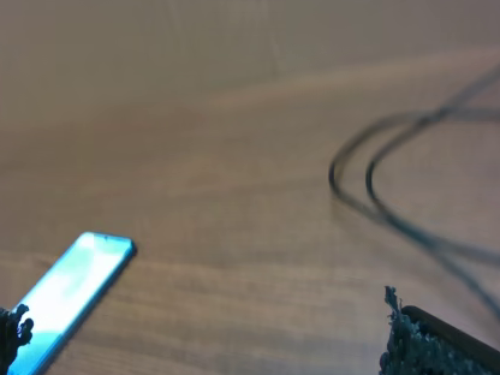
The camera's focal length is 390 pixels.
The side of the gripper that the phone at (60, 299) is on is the left.
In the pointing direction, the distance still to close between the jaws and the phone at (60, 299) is 7.5 inches.
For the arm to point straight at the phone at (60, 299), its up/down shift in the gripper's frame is 6.3 inches down.
